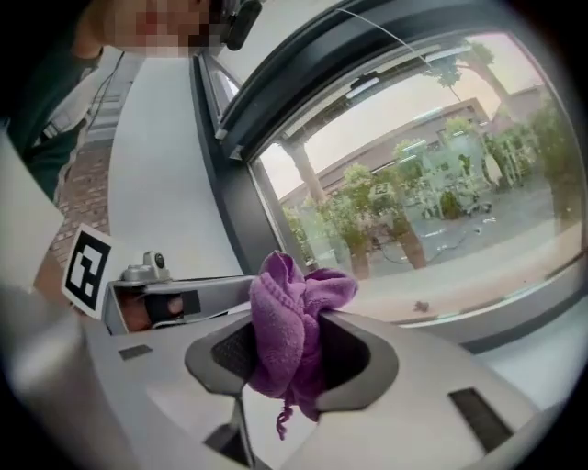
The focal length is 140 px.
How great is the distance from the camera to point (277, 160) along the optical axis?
0.34m

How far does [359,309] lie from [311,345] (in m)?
0.32

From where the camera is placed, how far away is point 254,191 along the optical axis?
37.7 centimetres

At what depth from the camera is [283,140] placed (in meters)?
0.31

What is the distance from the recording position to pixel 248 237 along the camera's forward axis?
337 mm

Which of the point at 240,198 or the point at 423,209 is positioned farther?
the point at 240,198

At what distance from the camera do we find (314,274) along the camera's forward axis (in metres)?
0.11

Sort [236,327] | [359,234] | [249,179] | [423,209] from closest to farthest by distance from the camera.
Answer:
[236,327] < [423,209] < [359,234] < [249,179]

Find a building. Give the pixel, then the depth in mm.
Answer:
(375, 153), 216 mm

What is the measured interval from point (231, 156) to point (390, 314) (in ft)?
1.90

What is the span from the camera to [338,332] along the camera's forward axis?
0.221 feet

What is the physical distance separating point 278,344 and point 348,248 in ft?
0.92

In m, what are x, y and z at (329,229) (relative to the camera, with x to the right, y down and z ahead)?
(0.084, -0.024, 0.324)

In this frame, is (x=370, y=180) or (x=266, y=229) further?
(x=266, y=229)

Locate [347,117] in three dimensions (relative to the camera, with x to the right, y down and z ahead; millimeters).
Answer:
(106, -242, 214)

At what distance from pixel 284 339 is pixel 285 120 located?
14.55 inches

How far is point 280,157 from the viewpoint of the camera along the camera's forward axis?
1.071 ft

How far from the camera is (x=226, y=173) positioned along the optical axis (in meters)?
0.33

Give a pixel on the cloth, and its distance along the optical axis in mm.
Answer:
[289, 326], 72 mm
